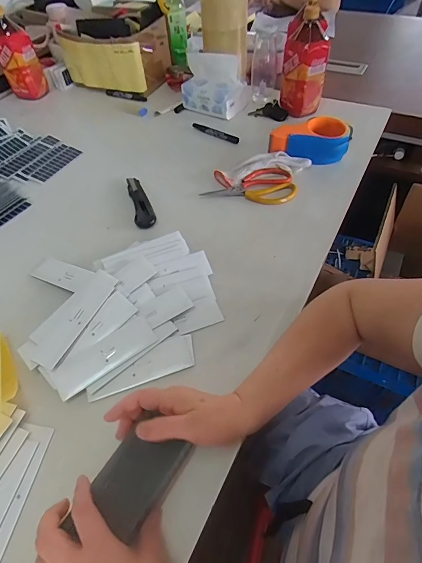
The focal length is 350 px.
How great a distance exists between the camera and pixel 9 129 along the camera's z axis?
0.812m

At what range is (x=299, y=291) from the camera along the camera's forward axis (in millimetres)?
534

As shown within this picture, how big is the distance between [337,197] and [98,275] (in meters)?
0.470

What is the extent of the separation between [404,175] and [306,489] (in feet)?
2.656

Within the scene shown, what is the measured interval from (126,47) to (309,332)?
32.20 inches

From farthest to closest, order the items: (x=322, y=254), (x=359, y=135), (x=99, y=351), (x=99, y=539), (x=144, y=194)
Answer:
1. (x=359, y=135)
2. (x=144, y=194)
3. (x=322, y=254)
4. (x=99, y=351)
5. (x=99, y=539)

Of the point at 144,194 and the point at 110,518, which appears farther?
the point at 144,194

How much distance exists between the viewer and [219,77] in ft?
2.643

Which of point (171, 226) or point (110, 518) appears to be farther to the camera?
point (171, 226)

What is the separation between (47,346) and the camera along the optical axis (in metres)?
0.453

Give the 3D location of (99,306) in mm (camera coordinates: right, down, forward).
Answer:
(-157, 35, 485)

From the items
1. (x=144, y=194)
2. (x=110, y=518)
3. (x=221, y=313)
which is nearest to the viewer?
(x=110, y=518)

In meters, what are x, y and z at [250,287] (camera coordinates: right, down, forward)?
(0.061, 0.010, 0.536)

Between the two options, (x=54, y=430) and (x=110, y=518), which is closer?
(x=110, y=518)

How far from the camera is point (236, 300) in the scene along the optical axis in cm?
52.0

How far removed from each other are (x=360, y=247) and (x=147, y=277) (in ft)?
2.606

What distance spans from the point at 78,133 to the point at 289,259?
0.584m

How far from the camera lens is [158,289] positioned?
0.517 meters

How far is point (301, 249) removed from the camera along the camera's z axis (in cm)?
59.0

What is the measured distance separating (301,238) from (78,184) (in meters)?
0.467

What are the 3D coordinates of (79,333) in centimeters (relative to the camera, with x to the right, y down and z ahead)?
(-17.6, 7.0, 46.4)

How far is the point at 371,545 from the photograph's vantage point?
26.1 cm

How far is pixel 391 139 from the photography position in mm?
903
